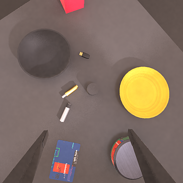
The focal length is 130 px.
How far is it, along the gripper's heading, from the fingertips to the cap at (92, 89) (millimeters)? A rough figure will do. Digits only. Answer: 157
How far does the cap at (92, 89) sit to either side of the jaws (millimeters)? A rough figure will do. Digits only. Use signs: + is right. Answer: 10
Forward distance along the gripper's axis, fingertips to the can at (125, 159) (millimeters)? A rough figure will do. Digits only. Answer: 72
